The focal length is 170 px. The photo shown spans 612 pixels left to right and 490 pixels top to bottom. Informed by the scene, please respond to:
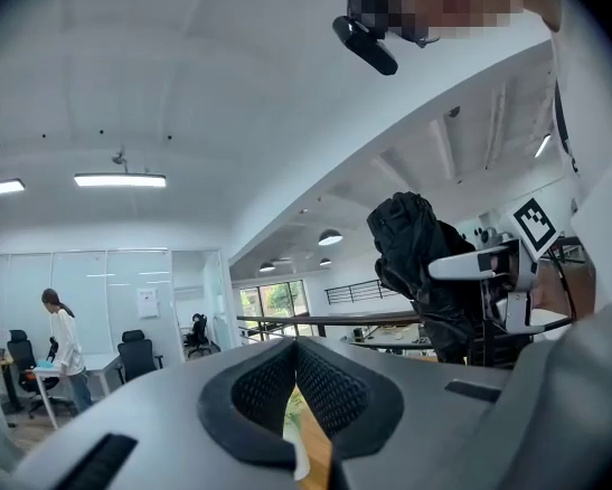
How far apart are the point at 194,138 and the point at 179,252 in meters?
2.016

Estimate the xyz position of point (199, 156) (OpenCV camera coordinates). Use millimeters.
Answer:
(-1786, -1574, 2411)

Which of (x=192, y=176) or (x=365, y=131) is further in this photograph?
(x=192, y=176)

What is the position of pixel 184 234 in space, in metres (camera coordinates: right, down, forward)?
(-2.316, -0.237, 2.750)

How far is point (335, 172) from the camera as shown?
139.4 cm

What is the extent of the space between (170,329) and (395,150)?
6.145 meters

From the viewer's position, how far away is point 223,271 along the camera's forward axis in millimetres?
3072

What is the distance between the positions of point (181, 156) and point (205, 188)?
0.955 m

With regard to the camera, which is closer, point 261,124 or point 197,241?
point 261,124

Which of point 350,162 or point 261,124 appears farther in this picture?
point 261,124

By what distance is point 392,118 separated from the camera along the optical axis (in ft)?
3.153

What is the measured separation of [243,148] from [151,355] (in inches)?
142.14

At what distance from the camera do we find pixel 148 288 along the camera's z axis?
2.036m

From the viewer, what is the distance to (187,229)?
9.224 feet

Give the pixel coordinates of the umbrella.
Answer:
(412, 254)

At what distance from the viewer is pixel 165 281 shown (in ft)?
7.468

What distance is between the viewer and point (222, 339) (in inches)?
125.48

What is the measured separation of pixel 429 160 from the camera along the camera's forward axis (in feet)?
14.021
